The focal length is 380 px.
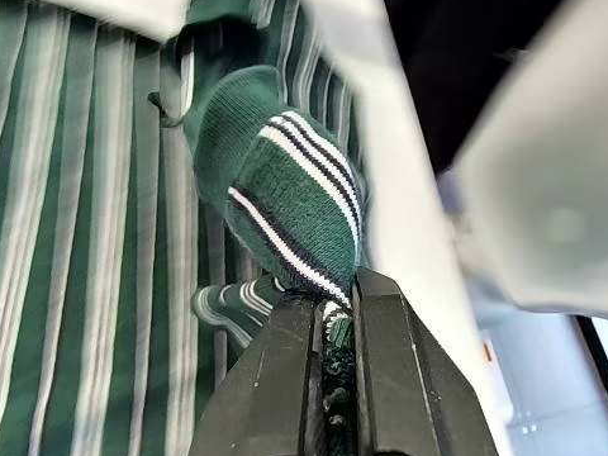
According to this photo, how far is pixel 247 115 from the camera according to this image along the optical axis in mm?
98

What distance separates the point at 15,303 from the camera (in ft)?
0.572

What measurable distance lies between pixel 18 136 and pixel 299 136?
19.2 cm

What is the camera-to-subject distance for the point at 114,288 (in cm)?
19.3

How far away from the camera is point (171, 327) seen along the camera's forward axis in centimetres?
19.0

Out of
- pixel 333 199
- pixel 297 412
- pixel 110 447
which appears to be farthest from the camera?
pixel 110 447

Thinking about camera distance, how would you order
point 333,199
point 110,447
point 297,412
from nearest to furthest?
point 297,412
point 333,199
point 110,447

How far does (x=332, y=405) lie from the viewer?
0.070 m

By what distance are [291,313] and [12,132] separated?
210mm

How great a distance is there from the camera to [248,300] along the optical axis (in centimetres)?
12.1

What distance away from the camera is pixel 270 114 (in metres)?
0.095

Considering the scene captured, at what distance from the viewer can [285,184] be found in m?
0.087

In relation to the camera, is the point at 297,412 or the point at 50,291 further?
the point at 50,291

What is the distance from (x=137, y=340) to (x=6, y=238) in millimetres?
77

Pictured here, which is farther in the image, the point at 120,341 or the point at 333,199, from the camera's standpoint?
the point at 120,341

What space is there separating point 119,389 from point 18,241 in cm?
8.6

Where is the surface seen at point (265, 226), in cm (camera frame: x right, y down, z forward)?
(-0.8, 0.0, 8.5)

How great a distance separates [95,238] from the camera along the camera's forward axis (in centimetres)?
20.2

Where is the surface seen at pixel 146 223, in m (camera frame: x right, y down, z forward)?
(-0.086, -0.002, 0.213)

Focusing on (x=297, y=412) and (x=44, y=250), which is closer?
(x=297, y=412)

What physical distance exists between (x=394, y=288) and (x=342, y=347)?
0.058ft

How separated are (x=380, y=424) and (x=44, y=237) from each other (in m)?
0.200

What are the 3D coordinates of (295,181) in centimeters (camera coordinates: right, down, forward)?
(-0.2, -1.0, 8.6)
